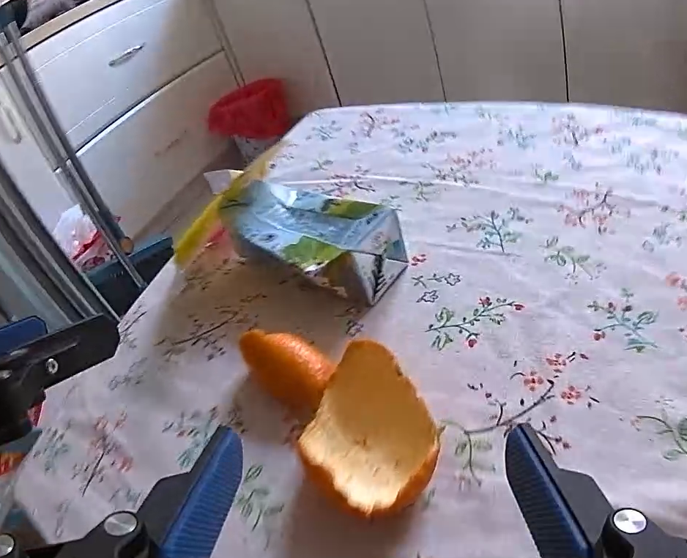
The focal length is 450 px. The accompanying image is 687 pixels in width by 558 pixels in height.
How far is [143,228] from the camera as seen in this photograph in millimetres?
1282

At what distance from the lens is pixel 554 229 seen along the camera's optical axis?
0.858 feet

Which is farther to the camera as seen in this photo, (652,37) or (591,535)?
(652,37)

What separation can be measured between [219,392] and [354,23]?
1268 millimetres

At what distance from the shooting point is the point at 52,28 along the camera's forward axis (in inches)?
34.25

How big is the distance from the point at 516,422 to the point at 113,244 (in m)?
0.776

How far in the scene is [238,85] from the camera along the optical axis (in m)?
1.506

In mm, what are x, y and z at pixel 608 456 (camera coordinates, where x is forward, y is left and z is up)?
(151, -109, -71)

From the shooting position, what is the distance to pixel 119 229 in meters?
0.770

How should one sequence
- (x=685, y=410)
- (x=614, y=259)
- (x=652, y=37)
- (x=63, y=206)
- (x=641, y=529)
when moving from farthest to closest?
(x=63, y=206) → (x=652, y=37) → (x=614, y=259) → (x=685, y=410) → (x=641, y=529)

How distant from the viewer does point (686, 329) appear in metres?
0.179

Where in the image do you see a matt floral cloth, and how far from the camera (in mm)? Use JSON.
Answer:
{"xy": [630, 284], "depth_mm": 212}

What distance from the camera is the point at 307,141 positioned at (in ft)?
1.480

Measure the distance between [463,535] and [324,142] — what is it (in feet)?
1.246

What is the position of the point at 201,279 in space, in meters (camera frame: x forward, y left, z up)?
(0.330, 0.108, 0.001)

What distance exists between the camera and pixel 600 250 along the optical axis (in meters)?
0.237

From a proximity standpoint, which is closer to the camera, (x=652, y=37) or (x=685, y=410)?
(x=685, y=410)

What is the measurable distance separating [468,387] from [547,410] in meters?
0.039
